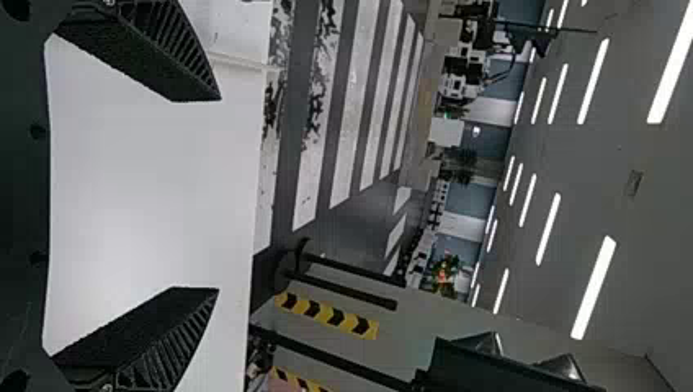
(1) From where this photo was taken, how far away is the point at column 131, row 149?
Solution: 41.1 cm
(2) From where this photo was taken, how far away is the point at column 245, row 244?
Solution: 68.6 cm
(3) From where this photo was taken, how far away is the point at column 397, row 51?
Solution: 446.7 cm
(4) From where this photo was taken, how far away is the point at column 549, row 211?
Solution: 603.3 cm
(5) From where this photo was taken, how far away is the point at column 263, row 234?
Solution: 230.1 cm
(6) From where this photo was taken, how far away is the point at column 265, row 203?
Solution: 224.1 cm
